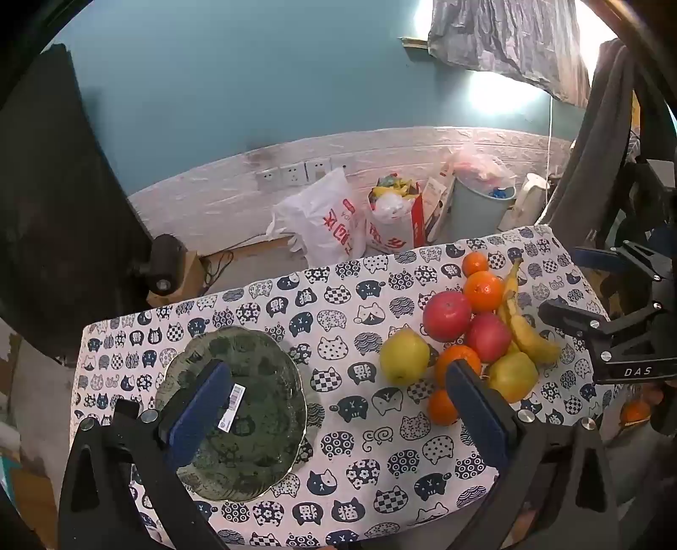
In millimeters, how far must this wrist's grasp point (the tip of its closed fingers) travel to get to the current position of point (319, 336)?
227

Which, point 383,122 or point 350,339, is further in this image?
point 383,122

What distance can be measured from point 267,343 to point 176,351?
0.657 ft

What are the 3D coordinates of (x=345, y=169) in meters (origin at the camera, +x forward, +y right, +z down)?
(0.818, 0.028, -0.393)

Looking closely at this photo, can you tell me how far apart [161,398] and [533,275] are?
694mm

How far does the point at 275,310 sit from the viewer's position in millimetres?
396

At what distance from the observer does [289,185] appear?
2.729ft

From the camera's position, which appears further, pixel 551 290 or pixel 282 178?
pixel 282 178

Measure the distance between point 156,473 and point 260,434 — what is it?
0.983 feet

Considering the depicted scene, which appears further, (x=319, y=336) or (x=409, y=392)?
(x=319, y=336)

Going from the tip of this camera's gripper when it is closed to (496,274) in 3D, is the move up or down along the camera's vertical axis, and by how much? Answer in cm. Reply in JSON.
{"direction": "up", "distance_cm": 5.5}

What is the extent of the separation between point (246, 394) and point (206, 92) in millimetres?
766

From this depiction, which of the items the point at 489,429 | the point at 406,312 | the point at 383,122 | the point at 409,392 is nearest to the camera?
the point at 489,429

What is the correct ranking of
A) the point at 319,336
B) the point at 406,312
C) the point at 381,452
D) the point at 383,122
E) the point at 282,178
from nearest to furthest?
the point at 381,452 → the point at 319,336 → the point at 406,312 → the point at 383,122 → the point at 282,178

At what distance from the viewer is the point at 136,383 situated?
1.136 ft

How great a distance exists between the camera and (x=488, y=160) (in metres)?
0.671

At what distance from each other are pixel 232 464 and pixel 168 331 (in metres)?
0.263

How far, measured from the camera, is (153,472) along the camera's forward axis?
4.3cm

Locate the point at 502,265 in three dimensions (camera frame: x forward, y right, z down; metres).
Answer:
(0.412, 0.307, -0.037)

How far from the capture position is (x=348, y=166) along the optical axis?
81.4cm

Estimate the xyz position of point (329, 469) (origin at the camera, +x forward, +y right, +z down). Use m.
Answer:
(0.248, -0.009, 0.214)

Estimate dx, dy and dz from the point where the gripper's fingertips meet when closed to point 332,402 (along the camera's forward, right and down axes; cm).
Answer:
(16.8, -0.5, 11.0)

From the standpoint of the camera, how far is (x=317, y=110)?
2.116ft

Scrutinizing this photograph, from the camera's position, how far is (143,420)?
0.200ft

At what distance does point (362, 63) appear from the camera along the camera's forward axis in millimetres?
536

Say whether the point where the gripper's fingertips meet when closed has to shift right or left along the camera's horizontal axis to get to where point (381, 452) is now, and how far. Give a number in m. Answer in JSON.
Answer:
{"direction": "right", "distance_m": 0.054}

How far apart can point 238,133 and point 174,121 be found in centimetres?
22.0
